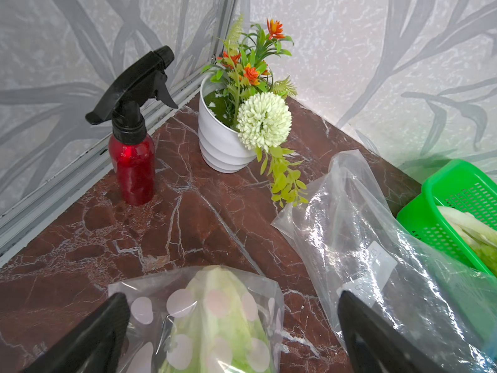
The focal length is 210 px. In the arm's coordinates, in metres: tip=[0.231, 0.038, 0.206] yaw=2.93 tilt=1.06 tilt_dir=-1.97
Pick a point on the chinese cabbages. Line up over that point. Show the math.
Chinese cabbages: pixel (217, 309)
Going straight down, the gripper lands at: (190, 314)
Offset right in the picture ~ 0.023 m
Offset up in the picture ~ 0.003 m
Picture right, in the arm's axes = (cos(yaw), sin(yaw)) = (cos(2.93), sin(2.93)) = (-0.978, 0.210)
Picture up, in the arm's axes = (-sin(yaw), cos(yaw)) = (-0.210, -0.978)
Move = offset right * picture right + offset up * picture up = 0.023 * (-0.978, 0.210) + 0.003 * (-0.210, -0.978) = (-0.023, 0.002) m
Target = tip + move = (0.231, 0.038) + (-0.023, 0.002) = (0.208, 0.040) m
Distance to move = sqrt((-0.023)**2 + 0.002**2) = 0.023 m
Lined up already (within 0.02 m)? 0.023 >= 0.02, so no
